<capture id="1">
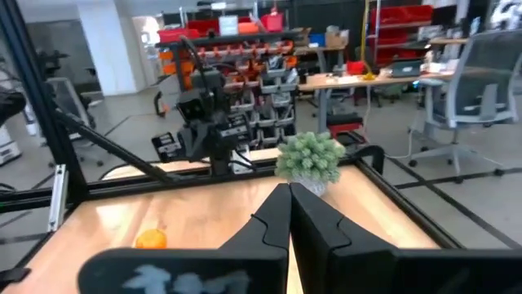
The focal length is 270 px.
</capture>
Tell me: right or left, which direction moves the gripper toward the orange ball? Left.
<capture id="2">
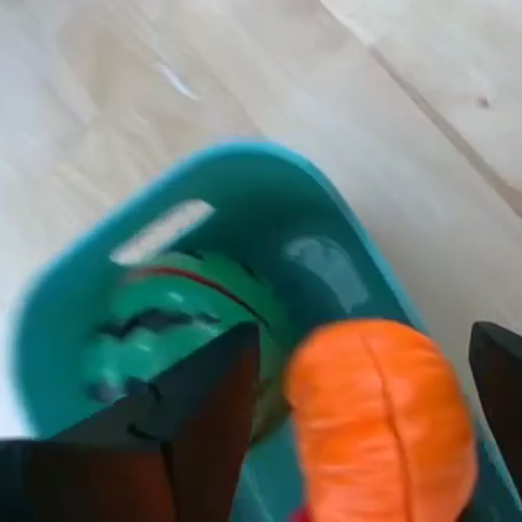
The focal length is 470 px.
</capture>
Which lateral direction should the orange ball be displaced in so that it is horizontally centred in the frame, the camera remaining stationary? Left.
